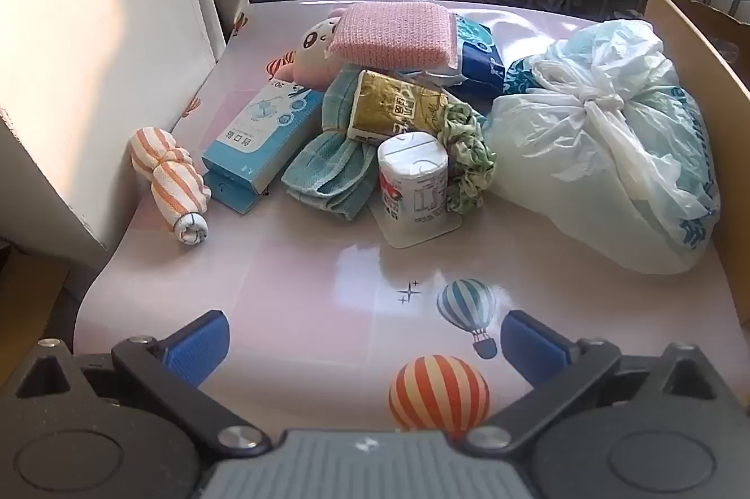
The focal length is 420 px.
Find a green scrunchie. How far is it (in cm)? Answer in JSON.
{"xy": [472, 161], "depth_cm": 27.3}
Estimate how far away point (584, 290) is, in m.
0.27
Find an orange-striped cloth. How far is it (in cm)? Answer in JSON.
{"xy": [180, 191], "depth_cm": 30.1}
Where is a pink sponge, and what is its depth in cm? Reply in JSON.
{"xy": [403, 33], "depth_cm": 32.7}
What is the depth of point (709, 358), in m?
0.22
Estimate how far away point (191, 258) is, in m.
0.31
